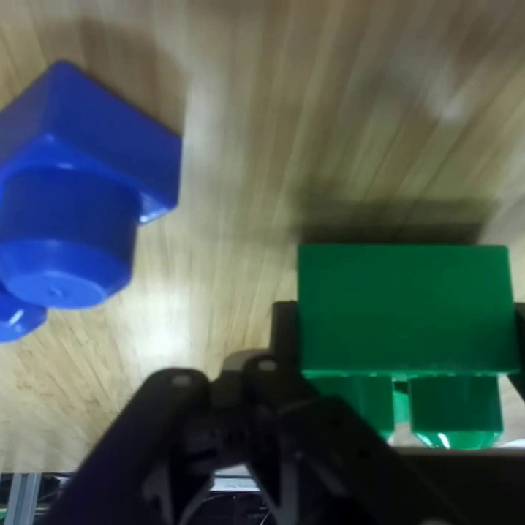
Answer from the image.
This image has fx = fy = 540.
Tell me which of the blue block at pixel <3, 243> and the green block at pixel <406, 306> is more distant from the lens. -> The green block is deeper.
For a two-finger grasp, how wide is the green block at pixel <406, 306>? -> About 3.8 centimeters across.
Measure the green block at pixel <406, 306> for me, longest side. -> I'd guess 6.1 centimeters.
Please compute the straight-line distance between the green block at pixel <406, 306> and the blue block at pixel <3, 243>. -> Around 10.0 centimeters, point to point.
